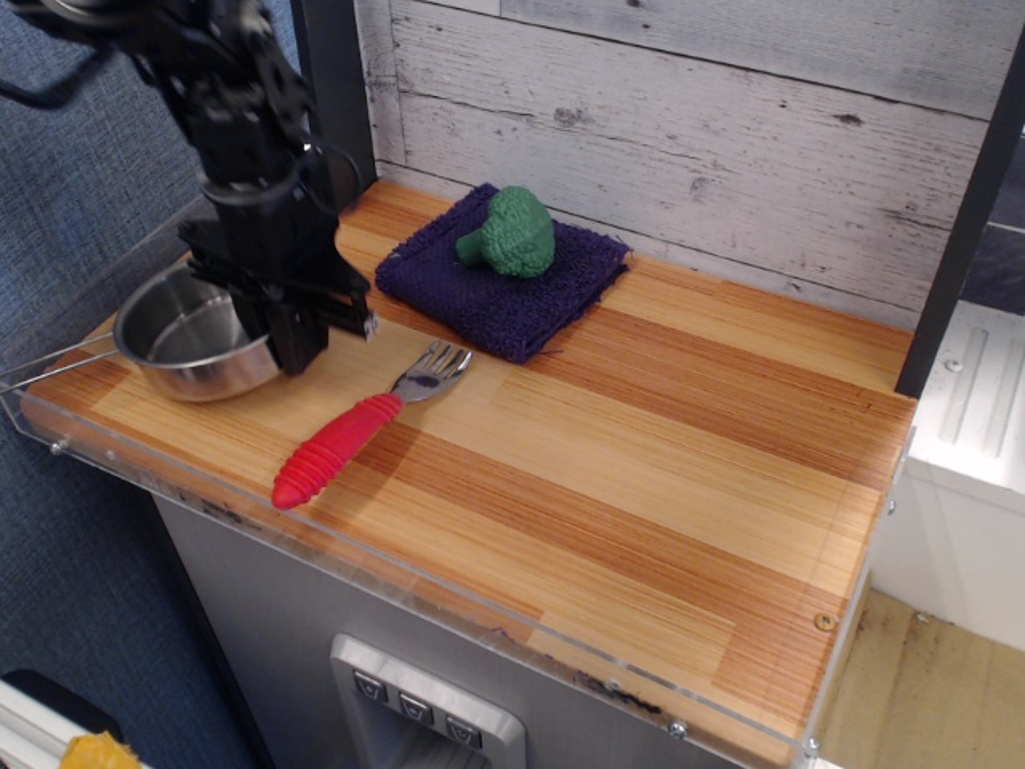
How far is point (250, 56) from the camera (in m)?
0.354
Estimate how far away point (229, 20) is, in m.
0.334
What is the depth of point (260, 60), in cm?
35.5
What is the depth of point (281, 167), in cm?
40.7
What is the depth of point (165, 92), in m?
0.370
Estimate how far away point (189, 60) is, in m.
0.340
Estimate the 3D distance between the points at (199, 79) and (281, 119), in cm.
4.9
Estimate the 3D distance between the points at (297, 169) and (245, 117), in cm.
4.2
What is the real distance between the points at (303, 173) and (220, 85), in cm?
4.9
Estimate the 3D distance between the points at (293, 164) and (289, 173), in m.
0.007
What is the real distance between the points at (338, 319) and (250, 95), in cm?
10.4
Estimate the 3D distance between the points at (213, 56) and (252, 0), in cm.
3.2
